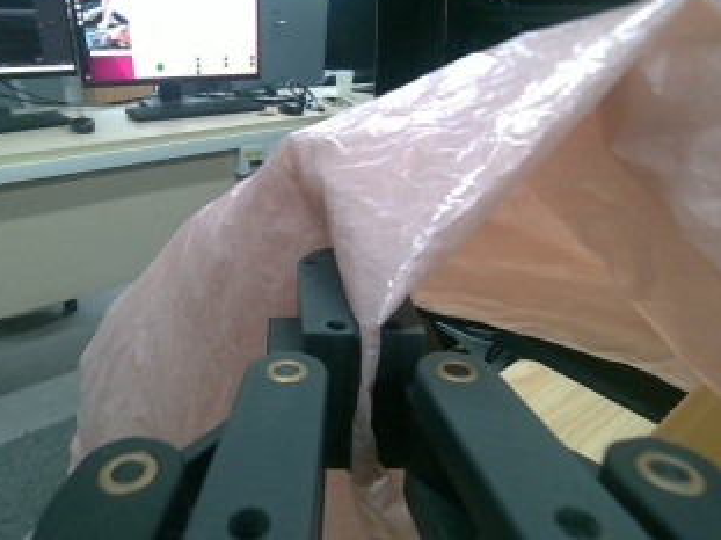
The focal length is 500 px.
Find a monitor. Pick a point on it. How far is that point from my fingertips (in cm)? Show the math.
Where the fingertips would meet: at (338, 290), depth ~ 11.2 cm
Monitor: at (165, 35), depth ~ 156.5 cm
Forward = object depth - fingertip depth = 156.5 - 11.2 = 145.3 cm
Right of the fingertips ~ -40.0 cm
Down from the fingertips ~ -71.1 cm
Straight-line distance = sqrt(forward**2 + right**2 + down**2) = sqrt(145.3**2 + (-40.0)**2 + (-71.1)**2) = 166.6 cm
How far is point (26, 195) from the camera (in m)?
1.186
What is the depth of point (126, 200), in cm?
133.4
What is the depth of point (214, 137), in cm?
139.2
